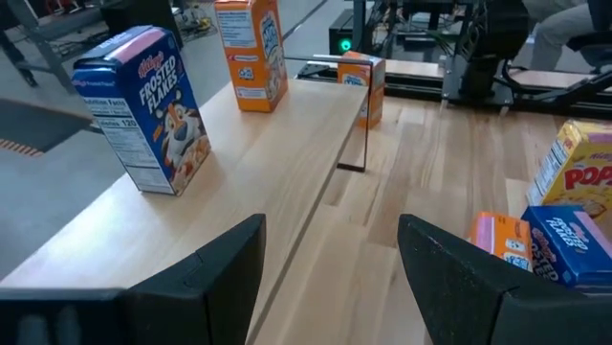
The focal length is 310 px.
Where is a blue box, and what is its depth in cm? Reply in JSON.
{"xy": [130, 81], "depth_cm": 21.1}
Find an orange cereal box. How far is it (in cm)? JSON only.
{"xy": [500, 235], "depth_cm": 24.7}
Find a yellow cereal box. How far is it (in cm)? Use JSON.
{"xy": [572, 182], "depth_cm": 36.2}
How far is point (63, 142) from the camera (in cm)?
217.9
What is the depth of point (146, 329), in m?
0.041
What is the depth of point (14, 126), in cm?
238.3
